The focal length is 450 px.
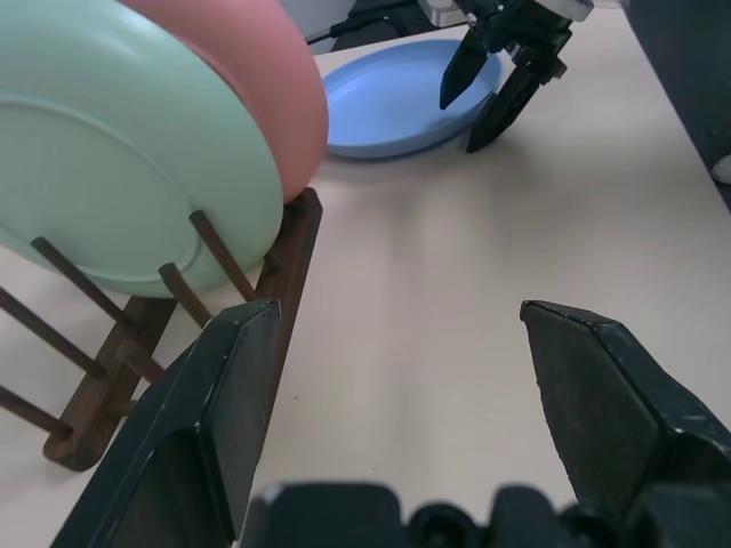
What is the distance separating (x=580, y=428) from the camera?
0.078 m

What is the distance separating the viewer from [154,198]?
0.213 metres

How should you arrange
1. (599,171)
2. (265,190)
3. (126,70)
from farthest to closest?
(599,171)
(265,190)
(126,70)

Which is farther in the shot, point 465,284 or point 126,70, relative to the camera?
point 465,284

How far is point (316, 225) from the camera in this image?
1.080 ft

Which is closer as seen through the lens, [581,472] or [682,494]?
[682,494]

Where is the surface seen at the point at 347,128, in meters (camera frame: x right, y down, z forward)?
(-0.017, -0.137, 0.415)

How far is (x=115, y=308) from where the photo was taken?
0.277m

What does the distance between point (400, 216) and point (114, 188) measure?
179 mm

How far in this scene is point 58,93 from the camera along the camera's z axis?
0.566 ft

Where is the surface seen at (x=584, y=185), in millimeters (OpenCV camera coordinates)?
(144, -60, 296)

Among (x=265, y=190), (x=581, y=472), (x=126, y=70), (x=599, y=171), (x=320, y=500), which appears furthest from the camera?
(x=599, y=171)

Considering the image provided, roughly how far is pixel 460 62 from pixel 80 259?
0.301m

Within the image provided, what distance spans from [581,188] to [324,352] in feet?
0.647

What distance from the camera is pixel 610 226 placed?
0.880 feet

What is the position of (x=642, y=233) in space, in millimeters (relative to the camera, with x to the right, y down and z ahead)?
(161, -25, 259)

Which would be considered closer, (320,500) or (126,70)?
(320,500)

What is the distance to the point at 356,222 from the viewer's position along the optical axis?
32.6cm

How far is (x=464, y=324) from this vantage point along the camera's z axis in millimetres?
244

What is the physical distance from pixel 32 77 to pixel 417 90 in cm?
33.5

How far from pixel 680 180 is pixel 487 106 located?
5.47 inches

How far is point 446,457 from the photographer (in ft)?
0.648

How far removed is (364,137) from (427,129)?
6.6 centimetres
